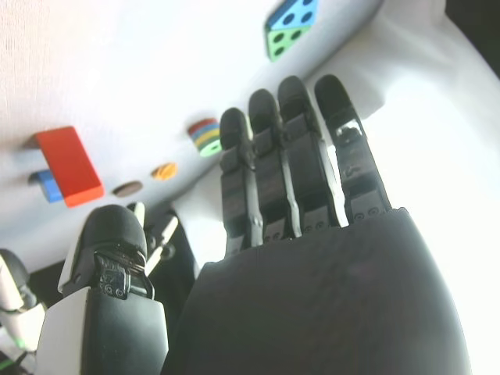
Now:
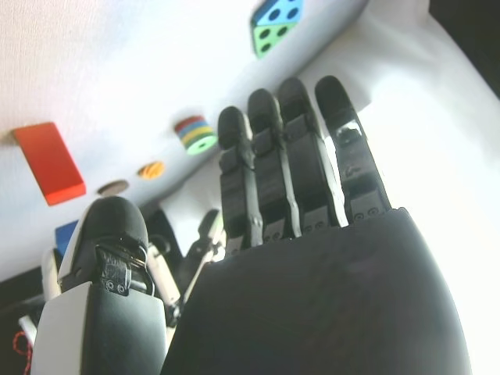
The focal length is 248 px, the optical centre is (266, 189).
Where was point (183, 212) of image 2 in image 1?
[194, 211]
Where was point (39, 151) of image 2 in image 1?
[59, 155]
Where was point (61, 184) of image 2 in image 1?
[80, 187]
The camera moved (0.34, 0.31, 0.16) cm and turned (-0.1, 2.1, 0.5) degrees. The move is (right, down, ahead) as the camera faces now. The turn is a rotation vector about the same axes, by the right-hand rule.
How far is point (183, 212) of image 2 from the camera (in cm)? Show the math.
Match in image 1: (194, 211)
Lens distortion: small
Corrected for the turn = (194, 211) rotated by (0.1, -2.1, -0.5) degrees = (184, 211)
Parallax in x = 184 - 183 = 1 px, too small to triangulate
Depth: about 73.1 cm
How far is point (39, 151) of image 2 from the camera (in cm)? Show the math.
Match in image 1: (59, 155)
Lens distortion: too large to triangulate
Depth: about 20.0 cm
